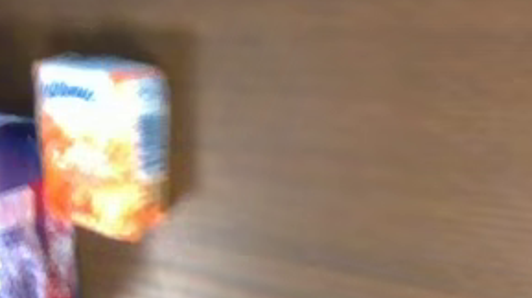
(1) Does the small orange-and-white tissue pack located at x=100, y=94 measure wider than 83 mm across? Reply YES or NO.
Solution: NO.
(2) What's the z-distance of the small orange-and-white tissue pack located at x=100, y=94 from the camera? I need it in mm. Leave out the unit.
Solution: 248
